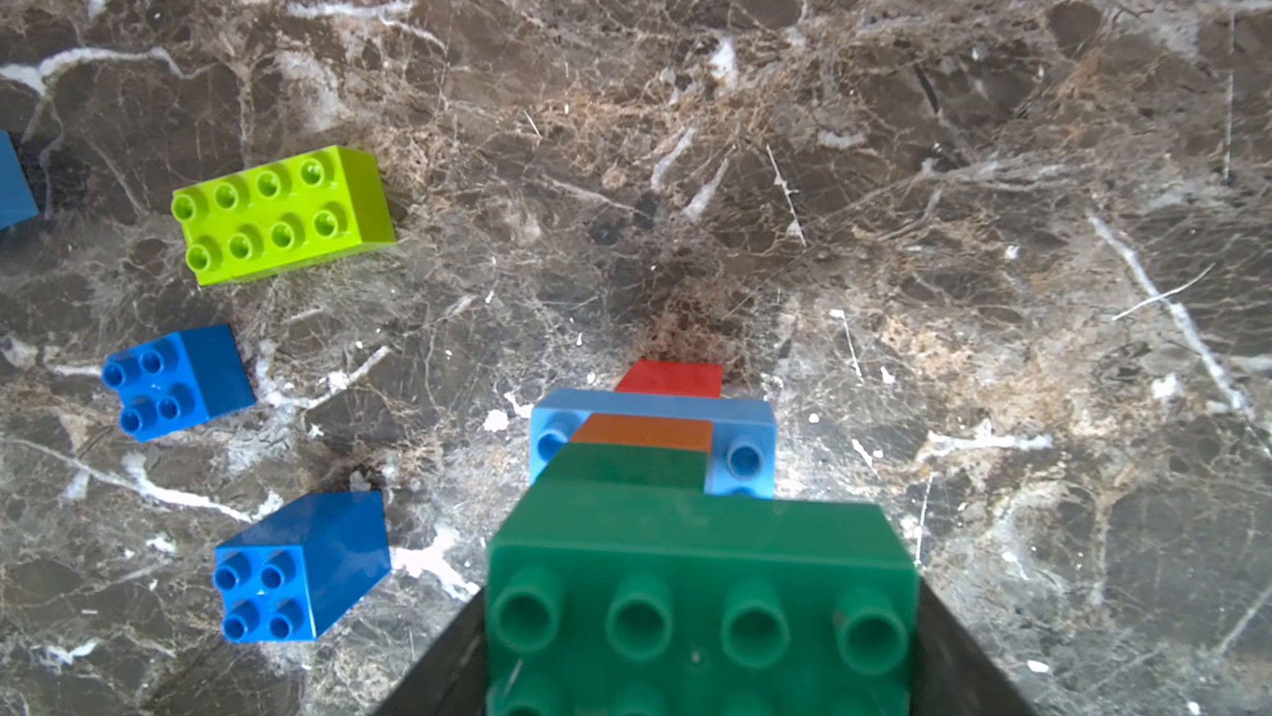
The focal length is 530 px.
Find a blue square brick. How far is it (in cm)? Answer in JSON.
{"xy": [298, 569], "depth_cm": 17.6}
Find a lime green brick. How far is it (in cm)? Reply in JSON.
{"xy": [298, 212], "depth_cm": 18.3}
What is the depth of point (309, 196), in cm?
18.2
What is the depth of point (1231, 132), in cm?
17.4
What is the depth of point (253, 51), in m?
0.197
